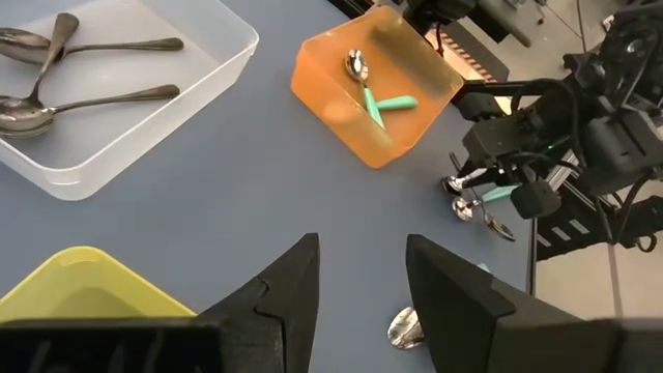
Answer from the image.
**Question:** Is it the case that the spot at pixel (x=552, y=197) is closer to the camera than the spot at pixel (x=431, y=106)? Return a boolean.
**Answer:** True

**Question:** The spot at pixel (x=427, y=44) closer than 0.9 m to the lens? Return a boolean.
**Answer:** True

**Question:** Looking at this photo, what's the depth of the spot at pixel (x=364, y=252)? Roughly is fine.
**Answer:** Approx. 0.38 m.

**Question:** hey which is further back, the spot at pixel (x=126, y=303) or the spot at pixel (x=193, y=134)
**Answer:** The spot at pixel (x=193, y=134).

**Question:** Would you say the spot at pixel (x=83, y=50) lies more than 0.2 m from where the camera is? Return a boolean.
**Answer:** True

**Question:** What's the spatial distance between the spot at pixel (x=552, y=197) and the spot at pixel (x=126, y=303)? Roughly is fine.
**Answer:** Approx. 0.46 m.

